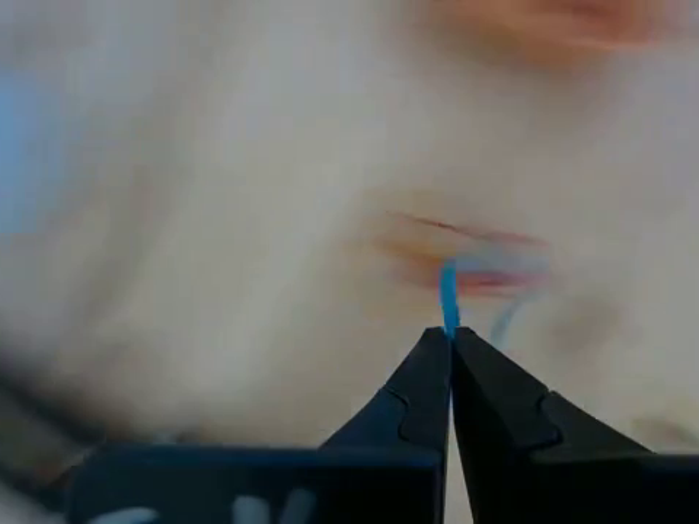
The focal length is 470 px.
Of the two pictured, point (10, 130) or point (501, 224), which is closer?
point (501, 224)

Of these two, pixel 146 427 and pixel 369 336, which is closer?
pixel 369 336

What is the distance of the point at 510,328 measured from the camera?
0.266m

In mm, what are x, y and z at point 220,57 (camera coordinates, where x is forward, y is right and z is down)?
(279, -74, -118)

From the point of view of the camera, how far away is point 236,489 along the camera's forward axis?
0.119ft

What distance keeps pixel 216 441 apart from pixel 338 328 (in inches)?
4.30

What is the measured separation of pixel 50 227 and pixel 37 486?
0.539 feet

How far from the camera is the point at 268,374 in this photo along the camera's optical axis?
0.293m

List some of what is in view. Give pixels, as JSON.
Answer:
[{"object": "thin blue rubber band", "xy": [447, 297]}]

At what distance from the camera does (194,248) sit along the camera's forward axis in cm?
29.3

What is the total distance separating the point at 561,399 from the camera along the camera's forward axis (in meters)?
0.068

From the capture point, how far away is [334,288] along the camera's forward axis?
281 mm

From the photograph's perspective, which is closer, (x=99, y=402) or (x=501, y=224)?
(x=501, y=224)

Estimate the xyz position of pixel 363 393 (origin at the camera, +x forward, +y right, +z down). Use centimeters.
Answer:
(28.4, 0.9, 8.0)

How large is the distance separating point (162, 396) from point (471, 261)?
209 mm

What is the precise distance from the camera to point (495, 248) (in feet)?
0.864

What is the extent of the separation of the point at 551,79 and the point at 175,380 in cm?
28.5

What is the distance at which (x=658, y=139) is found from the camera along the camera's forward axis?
0.797 ft
